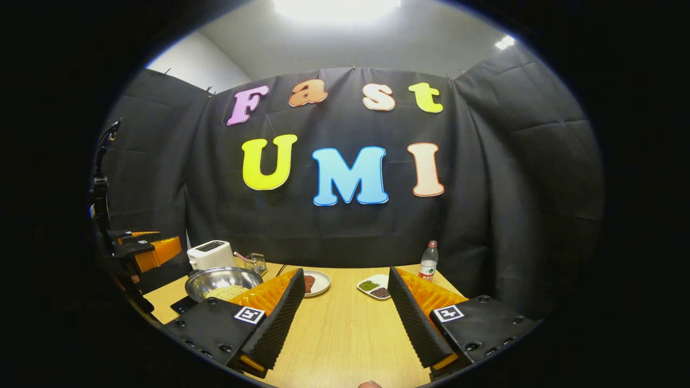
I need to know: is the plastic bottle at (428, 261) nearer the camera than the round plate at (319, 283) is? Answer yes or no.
yes
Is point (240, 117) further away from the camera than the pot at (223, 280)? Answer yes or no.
yes
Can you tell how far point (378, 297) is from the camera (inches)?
19.6 in
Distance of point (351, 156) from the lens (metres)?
0.830 m
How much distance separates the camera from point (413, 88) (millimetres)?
842 mm
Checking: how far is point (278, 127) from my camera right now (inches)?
33.2 in
